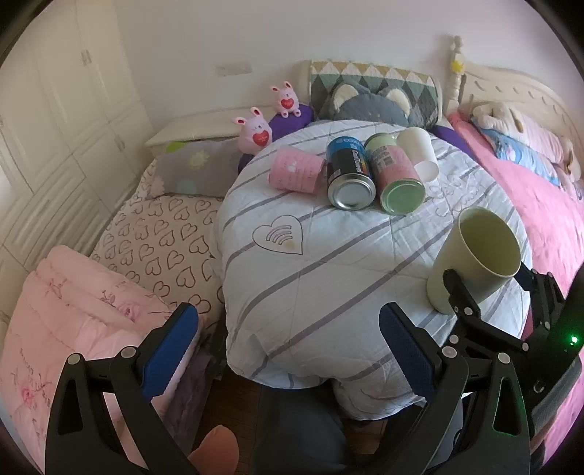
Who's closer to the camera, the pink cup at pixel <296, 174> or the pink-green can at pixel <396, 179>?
The pink-green can

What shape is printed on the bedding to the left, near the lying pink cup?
A heart outline is printed on it.

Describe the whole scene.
A bedroom is seen from above, with a bed covered in striped white bedding that has cups and cans on it. A black gripper on the right holds a pale green cup, and other beds with pink bedding are on both sides. Pillows and plush toys sit near the headboards, and white cabinets stand along the left wall.

